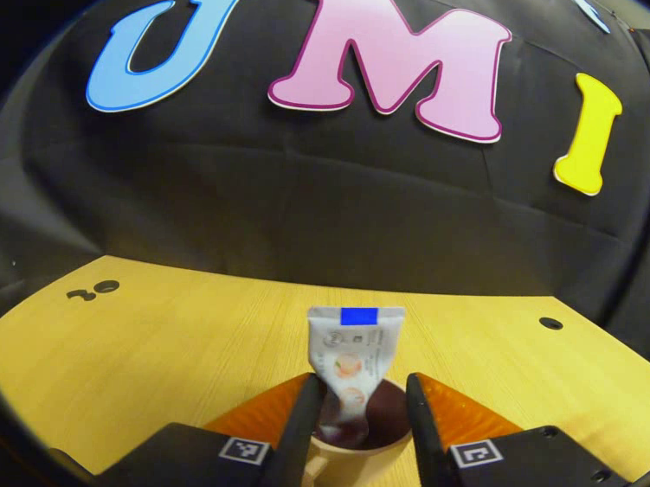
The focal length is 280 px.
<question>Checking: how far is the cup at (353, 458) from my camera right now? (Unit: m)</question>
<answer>Looks like 0.10 m.</answer>
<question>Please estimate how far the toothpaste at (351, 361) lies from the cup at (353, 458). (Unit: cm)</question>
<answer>7 cm</answer>
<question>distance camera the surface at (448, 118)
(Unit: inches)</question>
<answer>14 in from the camera.</answer>
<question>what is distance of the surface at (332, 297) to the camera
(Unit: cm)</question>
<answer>Somewhere near 47 cm.</answer>
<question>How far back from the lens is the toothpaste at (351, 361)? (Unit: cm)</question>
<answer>That's 13 cm.</answer>
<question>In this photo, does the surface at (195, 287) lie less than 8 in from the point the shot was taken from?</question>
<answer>no</answer>
